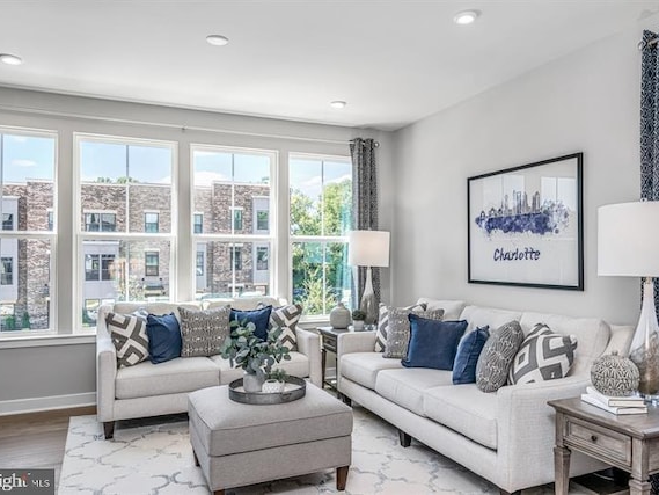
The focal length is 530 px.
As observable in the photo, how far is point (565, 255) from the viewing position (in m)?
3.47

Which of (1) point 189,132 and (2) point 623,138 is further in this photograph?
(1) point 189,132

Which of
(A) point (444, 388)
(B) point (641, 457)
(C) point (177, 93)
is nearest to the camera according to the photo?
(B) point (641, 457)

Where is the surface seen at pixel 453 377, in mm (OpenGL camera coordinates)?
(780, -815, -3283)

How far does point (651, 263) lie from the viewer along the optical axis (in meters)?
2.29

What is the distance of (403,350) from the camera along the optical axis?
4000 mm

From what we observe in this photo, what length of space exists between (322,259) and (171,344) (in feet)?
6.27

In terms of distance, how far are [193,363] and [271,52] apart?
2.31 metres

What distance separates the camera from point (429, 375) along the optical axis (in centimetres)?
351

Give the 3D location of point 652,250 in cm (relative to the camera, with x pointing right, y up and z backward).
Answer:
(143, -2, -228)

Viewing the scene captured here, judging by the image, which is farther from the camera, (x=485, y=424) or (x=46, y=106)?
(x=46, y=106)

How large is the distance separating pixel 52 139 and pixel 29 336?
1.67 metres

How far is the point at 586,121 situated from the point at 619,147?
12.5 inches

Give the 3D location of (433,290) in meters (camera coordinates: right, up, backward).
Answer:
(0.99, -0.41, -4.95)

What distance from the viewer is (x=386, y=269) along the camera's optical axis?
5.66 meters

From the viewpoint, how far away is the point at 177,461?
3274 mm

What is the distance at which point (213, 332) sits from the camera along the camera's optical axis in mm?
4253

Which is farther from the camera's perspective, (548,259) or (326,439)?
(548,259)

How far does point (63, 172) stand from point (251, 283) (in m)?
1.91

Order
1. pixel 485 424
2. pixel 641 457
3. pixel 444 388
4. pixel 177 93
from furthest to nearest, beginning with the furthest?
pixel 177 93 → pixel 444 388 → pixel 485 424 → pixel 641 457

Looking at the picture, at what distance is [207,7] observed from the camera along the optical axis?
2906 millimetres

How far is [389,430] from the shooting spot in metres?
3.84

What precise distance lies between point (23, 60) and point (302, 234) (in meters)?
2.76
